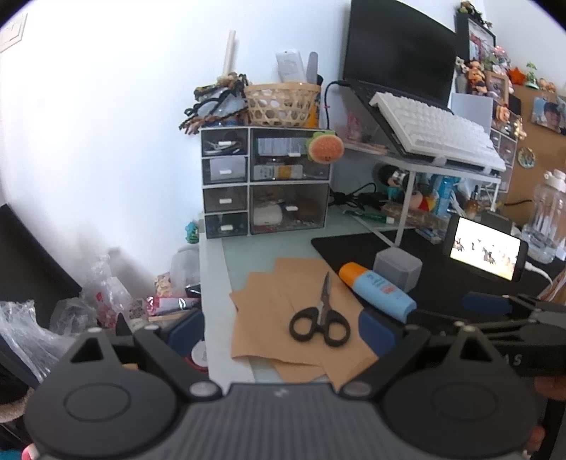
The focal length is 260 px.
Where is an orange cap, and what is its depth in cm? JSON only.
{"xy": [350, 270], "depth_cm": 32.5}
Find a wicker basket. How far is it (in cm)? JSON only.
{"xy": [274, 104], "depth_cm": 35.1}
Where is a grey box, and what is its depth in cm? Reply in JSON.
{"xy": [399, 267], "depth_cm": 30.2}
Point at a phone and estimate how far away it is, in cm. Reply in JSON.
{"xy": [480, 246], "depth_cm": 35.3}
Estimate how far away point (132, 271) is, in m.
0.59
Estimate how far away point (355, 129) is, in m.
0.46
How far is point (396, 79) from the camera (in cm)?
47.2
